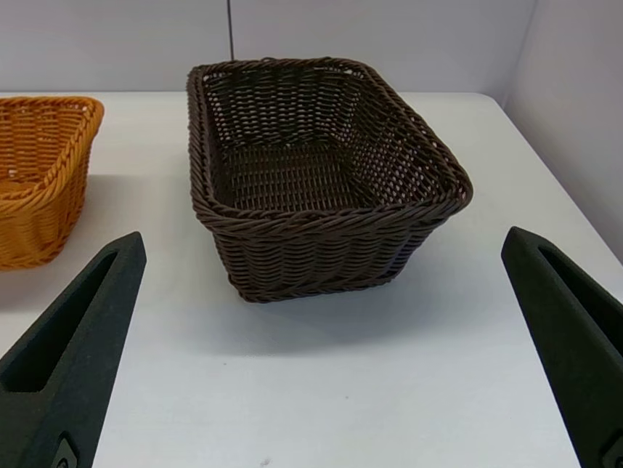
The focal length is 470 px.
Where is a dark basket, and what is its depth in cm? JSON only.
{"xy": [328, 176], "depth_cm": 49.0}
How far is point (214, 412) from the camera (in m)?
0.29
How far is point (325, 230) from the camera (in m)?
0.29
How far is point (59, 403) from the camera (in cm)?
7.6
